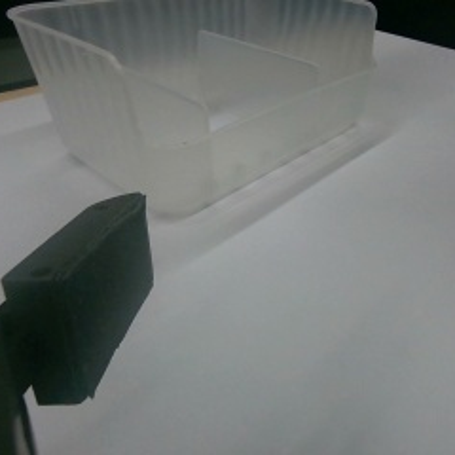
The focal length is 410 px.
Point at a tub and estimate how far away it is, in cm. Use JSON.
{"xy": [196, 105], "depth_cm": 24.3}
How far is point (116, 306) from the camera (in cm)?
8.2
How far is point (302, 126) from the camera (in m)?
0.298
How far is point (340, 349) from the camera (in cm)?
18.0
